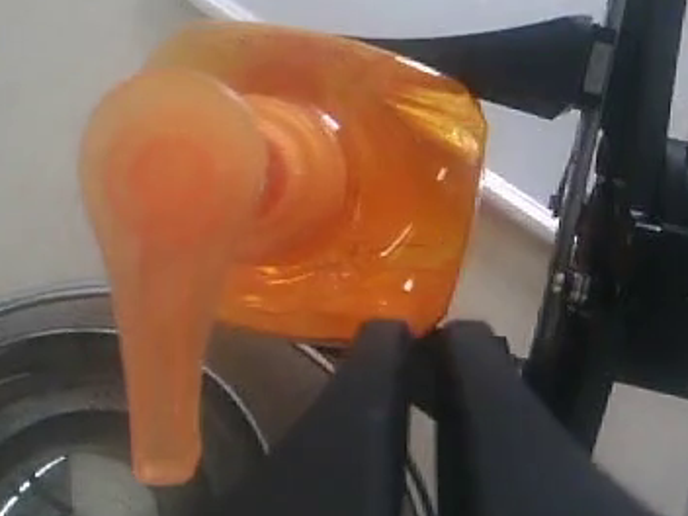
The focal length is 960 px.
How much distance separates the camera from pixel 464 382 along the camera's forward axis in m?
0.10

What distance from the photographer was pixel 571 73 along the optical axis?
0.25m

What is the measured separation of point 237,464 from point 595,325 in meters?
0.14

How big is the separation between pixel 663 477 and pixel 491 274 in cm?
11.3

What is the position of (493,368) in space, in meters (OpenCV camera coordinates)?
(0.016, 0.012, 0.103)

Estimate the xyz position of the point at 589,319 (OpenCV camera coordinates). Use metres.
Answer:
(0.064, 0.016, 0.247)

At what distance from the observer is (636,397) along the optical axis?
42.2 cm

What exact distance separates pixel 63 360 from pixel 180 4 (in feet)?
0.63

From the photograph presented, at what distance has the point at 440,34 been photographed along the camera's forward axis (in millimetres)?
464

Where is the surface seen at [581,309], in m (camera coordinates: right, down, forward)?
(0.062, 0.014, 0.250)

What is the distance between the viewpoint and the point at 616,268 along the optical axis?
0.780 feet

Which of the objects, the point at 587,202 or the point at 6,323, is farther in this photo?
the point at 6,323

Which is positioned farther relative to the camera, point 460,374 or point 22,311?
point 22,311

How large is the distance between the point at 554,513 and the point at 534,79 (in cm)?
19.1

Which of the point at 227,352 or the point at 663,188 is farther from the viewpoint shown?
the point at 227,352

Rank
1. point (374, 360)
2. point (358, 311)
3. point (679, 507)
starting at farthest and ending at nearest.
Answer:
point (679, 507) > point (358, 311) > point (374, 360)

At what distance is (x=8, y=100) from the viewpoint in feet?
1.42

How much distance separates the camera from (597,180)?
0.25 meters

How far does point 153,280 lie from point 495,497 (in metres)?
0.08

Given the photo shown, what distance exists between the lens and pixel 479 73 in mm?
252

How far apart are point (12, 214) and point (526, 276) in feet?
0.73

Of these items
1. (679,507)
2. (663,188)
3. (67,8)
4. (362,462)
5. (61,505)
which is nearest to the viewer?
(362,462)

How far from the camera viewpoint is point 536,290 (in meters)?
0.43
